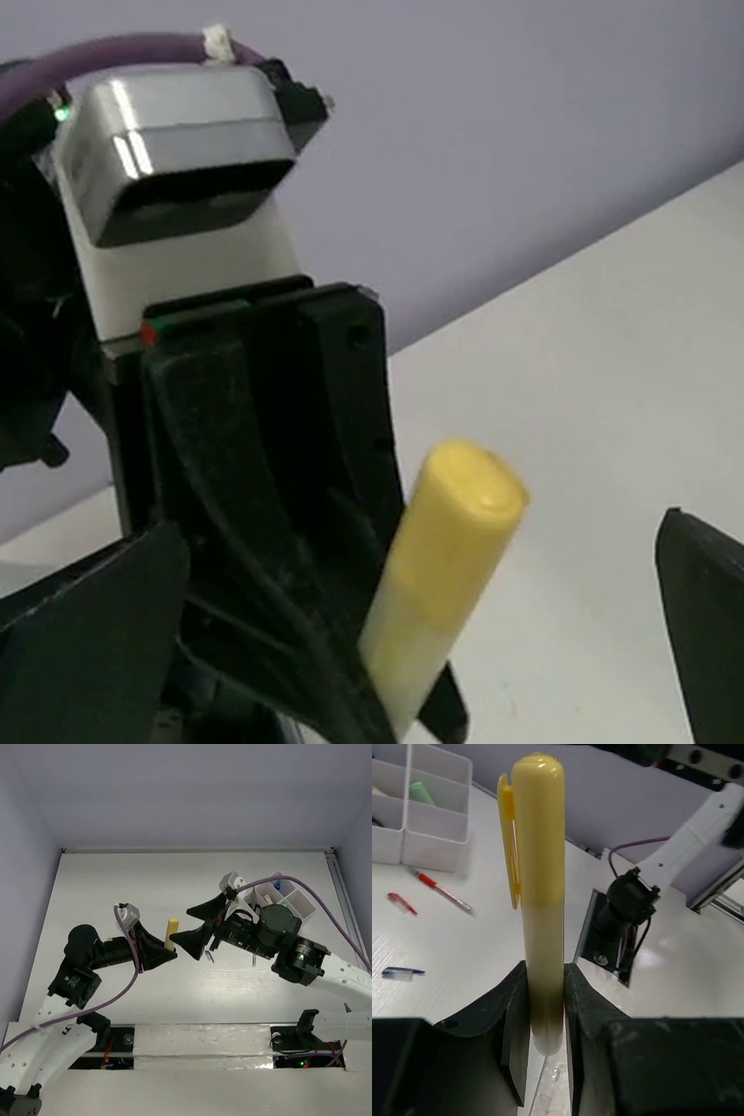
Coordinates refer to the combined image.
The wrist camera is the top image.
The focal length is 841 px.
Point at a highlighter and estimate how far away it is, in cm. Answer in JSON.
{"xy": [444, 571], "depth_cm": 17.7}
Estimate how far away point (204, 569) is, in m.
0.231
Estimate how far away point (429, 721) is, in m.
0.220
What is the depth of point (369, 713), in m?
0.211
